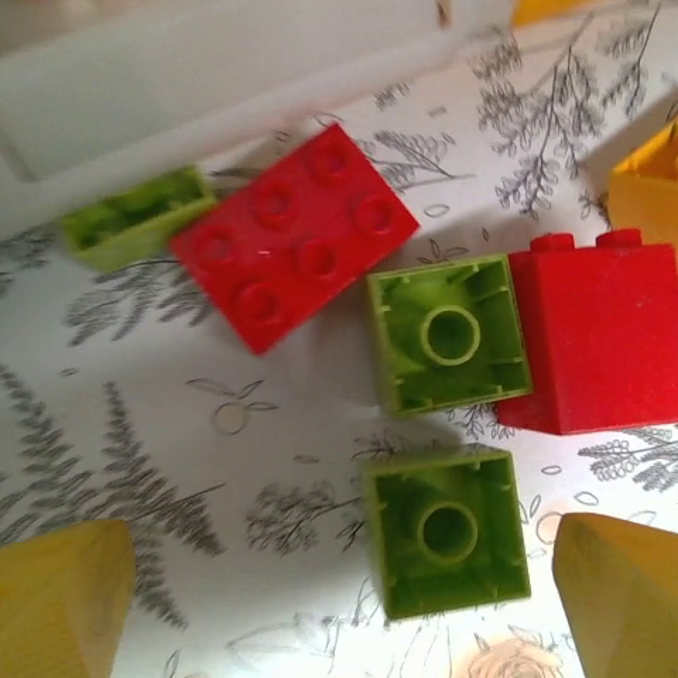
**Question:** How far must I push the gripper forward so the fingertips line up with the lime green brick @ (448, 550) (cm)?
**Answer:** 1.7

**Question:** Hand frame: the lime green brick @ (448, 550)'s up/down offset from the tool axis (cm)? Positive means down.
**Answer:** 2.1

**Question:** What's the left-right separation from the fingertips to the lime green brick @ (448, 550) (cm)? Count left as positive.
**Answer:** -2.3

